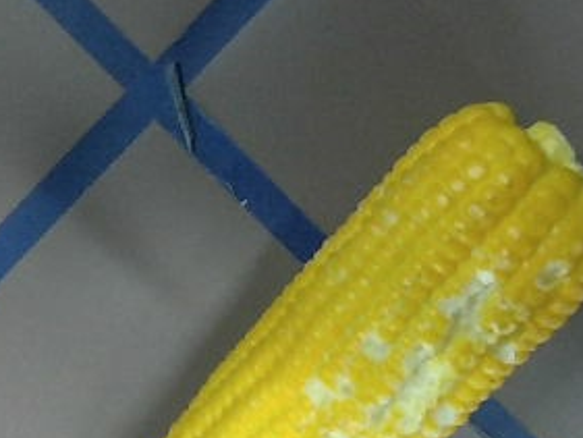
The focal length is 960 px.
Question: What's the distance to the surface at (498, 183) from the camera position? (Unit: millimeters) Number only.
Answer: 197

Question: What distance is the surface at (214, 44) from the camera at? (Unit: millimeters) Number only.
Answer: 242

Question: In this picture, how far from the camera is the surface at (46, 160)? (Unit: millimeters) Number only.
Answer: 253

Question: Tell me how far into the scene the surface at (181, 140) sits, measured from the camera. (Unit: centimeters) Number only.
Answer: 24.8

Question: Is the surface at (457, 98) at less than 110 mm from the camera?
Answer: No

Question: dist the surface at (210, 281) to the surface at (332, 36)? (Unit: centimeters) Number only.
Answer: 7.1

